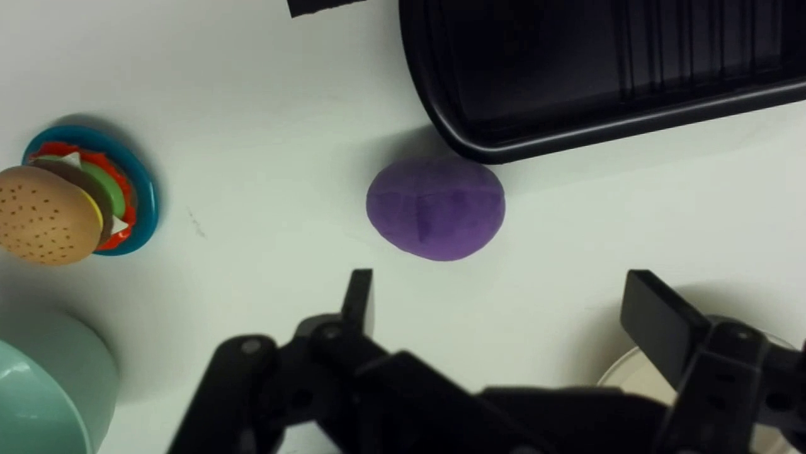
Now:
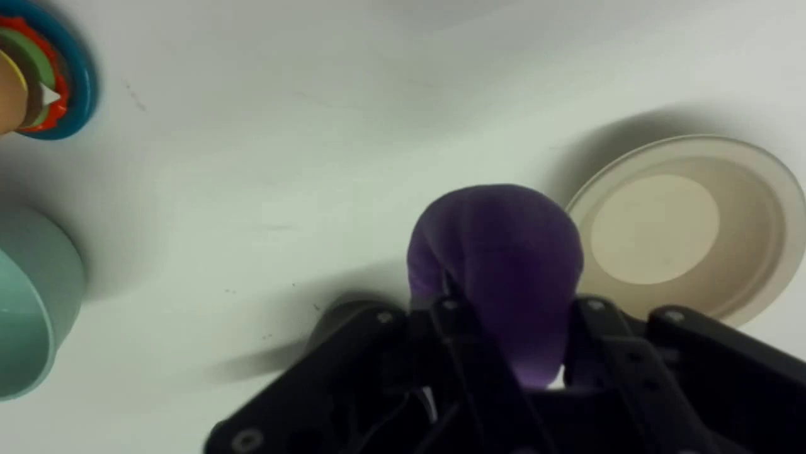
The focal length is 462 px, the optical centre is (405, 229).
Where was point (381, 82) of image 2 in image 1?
hidden
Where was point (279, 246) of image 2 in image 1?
hidden
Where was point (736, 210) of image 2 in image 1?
hidden
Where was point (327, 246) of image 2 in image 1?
hidden
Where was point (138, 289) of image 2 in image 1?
[170, 395]
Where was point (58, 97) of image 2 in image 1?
[125, 226]
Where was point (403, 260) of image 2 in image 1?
hidden
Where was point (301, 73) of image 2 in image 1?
[362, 217]
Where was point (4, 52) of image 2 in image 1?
[86, 191]
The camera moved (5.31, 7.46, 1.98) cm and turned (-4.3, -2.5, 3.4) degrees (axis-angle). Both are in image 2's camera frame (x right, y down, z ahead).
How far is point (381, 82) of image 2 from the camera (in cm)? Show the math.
Match in image 1: hidden, so can't triangulate
Estimated depth: about 31.5 cm
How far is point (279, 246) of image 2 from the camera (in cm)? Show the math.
Match in image 1: hidden, so can't triangulate
Estimated depth: about 37.5 cm
